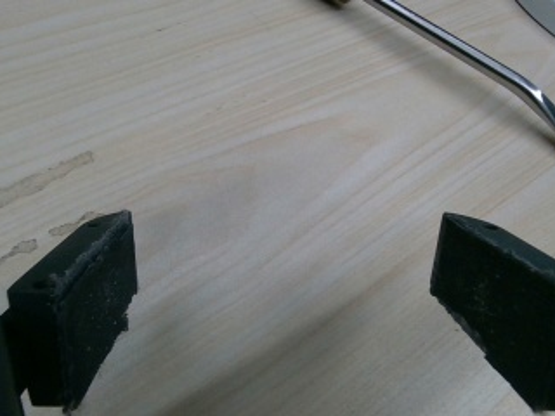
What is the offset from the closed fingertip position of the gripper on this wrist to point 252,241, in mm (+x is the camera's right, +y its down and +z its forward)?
(-11, 4, 17)

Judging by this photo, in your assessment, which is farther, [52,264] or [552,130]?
[552,130]

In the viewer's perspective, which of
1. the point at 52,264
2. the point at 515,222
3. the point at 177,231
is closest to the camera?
the point at 52,264

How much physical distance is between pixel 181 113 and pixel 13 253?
0.262ft

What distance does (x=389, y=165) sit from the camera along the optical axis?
154mm

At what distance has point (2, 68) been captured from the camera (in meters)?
0.153

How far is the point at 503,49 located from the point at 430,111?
0.219ft

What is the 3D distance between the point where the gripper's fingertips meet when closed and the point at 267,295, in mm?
23

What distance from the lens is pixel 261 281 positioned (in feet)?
0.409

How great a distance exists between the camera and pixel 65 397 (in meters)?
0.063

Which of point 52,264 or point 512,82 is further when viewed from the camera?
point 512,82

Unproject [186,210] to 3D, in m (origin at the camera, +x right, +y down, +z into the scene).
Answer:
(-0.033, 0.001, 0.133)

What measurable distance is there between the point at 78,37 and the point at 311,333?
0.163 meters

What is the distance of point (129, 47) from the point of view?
0.167 meters

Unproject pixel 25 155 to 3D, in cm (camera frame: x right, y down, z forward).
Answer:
(-9.5, -2.0, 13.4)

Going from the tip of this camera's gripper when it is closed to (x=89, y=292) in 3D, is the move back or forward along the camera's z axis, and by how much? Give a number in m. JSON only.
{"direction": "back", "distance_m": 0.045}

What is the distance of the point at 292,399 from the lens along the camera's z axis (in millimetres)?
110

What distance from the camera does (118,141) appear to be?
0.142m

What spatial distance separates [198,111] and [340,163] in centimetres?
6.2

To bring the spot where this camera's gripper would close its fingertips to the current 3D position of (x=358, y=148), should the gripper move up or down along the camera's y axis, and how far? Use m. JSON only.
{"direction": "up", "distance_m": 0.032}

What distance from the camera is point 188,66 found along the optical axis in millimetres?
166

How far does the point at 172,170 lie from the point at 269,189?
3.7 centimetres

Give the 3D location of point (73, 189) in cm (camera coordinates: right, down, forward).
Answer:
(-7.4, -0.7, 13.1)

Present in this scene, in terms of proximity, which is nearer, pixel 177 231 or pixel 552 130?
pixel 177 231

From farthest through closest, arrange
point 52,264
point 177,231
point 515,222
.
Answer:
point 515,222
point 177,231
point 52,264

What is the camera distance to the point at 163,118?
151mm

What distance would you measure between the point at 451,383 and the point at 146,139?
13.5 cm
